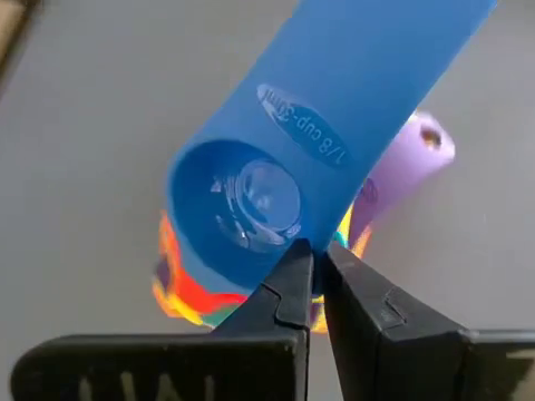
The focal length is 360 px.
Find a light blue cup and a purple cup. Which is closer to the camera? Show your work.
Light blue cup: pixel (241, 162), depth ≈ 11.6 cm
Purple cup: pixel (419, 152), depth ≈ 15.6 cm
Comparison: 11.6 < 15.6
Closer: light blue cup
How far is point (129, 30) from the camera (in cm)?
24.6
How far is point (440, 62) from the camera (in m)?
0.09
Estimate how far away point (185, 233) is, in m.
0.12
